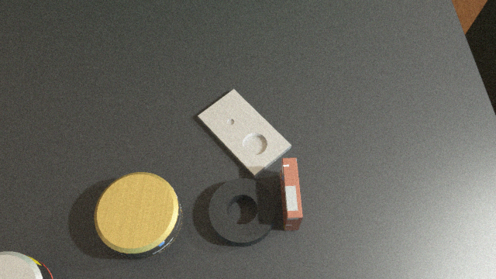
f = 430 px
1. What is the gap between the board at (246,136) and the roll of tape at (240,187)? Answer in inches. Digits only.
0.4
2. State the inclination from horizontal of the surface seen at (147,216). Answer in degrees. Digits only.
0
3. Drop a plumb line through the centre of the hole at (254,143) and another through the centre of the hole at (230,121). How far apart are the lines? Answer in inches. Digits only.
1.6
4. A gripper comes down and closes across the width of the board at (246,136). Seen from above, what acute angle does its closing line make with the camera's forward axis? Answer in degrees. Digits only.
49
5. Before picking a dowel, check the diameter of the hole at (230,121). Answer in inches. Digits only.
0.3
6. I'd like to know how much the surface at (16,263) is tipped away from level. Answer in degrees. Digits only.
0
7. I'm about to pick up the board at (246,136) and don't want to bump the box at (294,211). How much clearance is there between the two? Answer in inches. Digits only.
0.6
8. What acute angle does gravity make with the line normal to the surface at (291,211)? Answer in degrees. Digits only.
1
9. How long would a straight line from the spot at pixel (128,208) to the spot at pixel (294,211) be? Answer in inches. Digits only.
6.5
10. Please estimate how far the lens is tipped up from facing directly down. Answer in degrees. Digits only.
26
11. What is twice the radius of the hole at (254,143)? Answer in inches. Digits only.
1.1
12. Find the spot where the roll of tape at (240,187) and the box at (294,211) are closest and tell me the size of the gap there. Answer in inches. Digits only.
0.4
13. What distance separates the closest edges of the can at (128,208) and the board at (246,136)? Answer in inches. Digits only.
3.1
